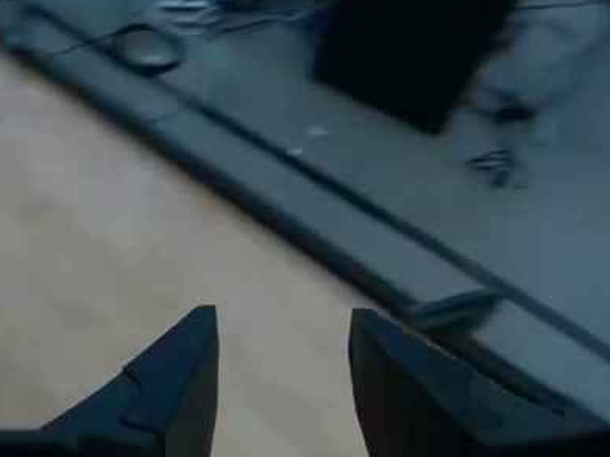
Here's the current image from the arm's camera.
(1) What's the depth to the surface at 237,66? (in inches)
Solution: about 84.9 in
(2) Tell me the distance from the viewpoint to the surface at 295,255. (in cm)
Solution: about 52.3 cm
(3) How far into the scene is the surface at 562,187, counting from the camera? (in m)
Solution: about 2.211 m
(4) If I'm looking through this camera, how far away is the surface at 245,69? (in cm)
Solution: about 216.1 cm
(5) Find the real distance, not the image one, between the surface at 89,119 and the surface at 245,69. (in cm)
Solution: about 168.5 cm
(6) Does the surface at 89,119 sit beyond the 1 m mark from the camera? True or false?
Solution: false
